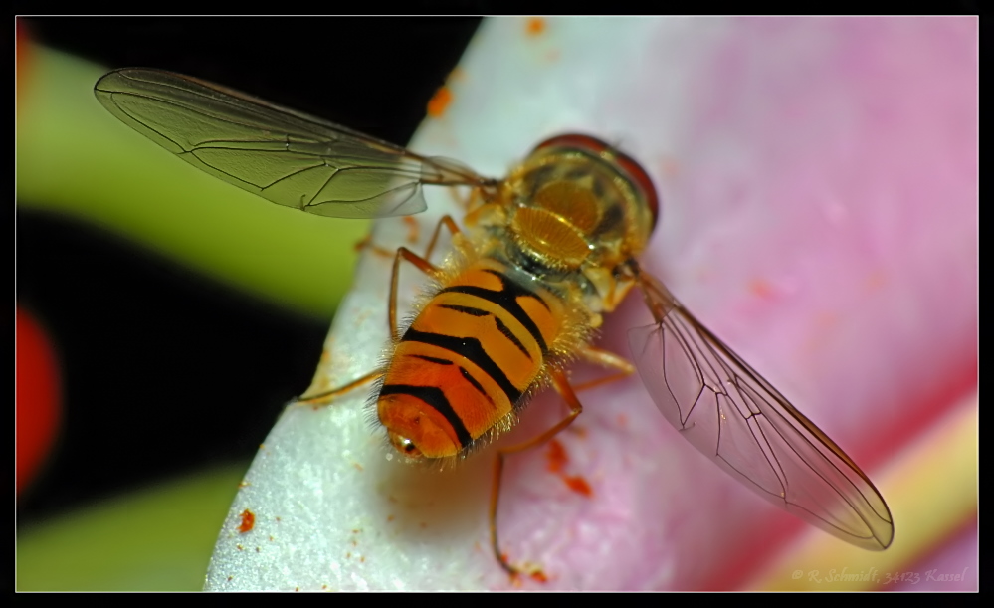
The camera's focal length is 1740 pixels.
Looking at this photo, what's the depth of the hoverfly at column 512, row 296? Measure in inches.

The camera is 1.5 inches from the hoverfly at column 512, row 296.

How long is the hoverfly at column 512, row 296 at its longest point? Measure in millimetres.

I'd put the hoverfly at column 512, row 296 at 19 millimetres.

